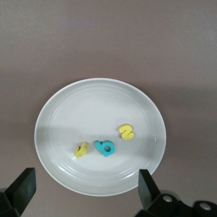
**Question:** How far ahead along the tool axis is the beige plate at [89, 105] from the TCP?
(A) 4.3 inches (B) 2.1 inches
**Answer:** (A) 4.3 inches

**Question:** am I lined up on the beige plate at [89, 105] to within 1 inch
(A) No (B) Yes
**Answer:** (A) No

